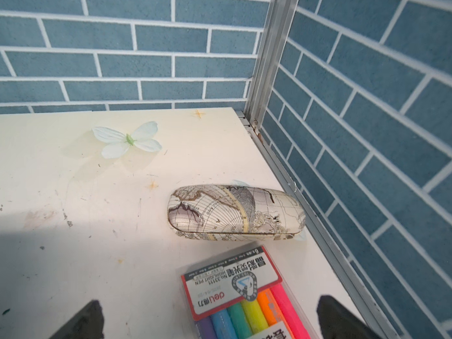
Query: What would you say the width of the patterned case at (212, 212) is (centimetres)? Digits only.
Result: 5.9
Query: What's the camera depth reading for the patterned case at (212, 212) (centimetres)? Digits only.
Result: 22.7
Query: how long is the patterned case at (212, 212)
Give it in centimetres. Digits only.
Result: 15.4
